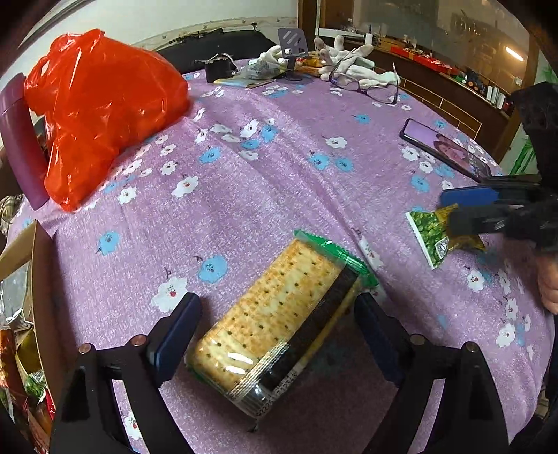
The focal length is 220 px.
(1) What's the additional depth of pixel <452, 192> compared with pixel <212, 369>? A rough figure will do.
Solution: 0.05 meters
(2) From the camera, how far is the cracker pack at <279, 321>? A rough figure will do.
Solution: 0.09 meters
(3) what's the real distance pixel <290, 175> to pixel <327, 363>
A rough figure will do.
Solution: 0.14 meters
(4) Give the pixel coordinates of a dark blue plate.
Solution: no dark blue plate in view
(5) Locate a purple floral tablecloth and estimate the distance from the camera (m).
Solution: <279, 181>, 0.17 meters
